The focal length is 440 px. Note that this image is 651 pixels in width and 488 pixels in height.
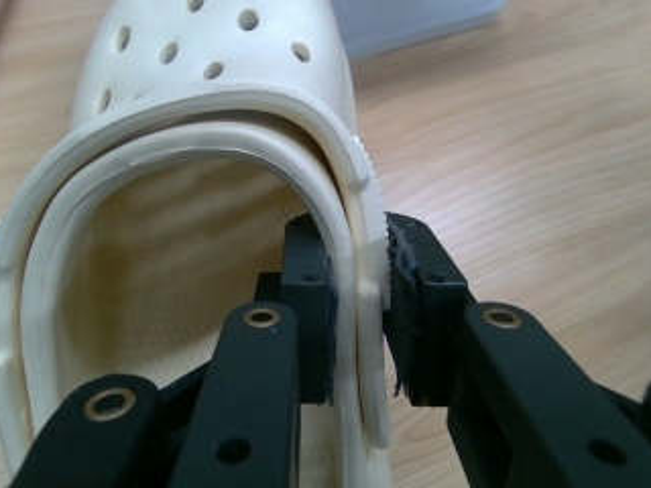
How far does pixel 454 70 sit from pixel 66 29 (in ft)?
0.823

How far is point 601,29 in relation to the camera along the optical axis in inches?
14.12

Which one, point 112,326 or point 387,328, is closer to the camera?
point 387,328

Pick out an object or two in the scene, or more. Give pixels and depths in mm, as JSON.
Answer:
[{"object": "clog", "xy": [214, 62], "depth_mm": 111}]

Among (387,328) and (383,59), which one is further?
(383,59)

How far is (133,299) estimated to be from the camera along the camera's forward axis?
0.156 metres

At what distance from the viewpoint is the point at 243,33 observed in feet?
0.391

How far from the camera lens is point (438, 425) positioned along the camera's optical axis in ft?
0.692

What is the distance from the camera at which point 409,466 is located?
0.660 feet

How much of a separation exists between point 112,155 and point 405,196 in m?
0.194

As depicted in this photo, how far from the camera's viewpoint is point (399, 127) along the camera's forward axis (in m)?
0.278

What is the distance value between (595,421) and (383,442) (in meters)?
0.055

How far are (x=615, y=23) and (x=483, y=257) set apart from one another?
0.864ft

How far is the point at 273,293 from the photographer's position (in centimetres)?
9.4

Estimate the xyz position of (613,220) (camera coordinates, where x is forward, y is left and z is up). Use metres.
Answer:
(0.282, -0.180, 0.015)

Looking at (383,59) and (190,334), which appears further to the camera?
(383,59)

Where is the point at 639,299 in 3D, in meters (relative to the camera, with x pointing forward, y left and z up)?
(0.262, -0.183, -0.033)

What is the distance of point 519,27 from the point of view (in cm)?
34.0
